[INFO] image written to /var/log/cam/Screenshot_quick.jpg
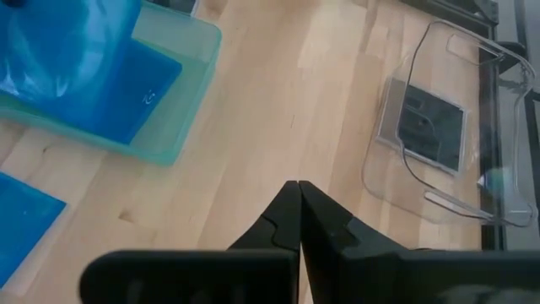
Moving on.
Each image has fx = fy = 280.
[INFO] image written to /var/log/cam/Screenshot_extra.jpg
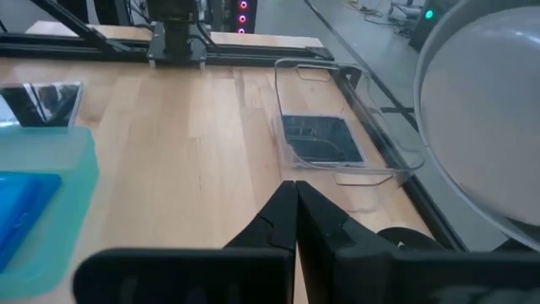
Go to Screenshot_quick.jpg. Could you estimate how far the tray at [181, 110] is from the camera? Around 36.6 cm.
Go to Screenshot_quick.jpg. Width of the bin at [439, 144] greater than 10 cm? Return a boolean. True
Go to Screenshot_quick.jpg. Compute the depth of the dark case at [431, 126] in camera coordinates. Around 44.4 cm.
